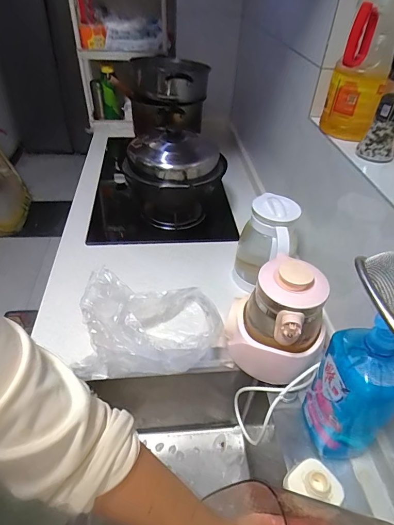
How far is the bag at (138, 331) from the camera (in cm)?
69.7
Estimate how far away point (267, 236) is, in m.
0.74
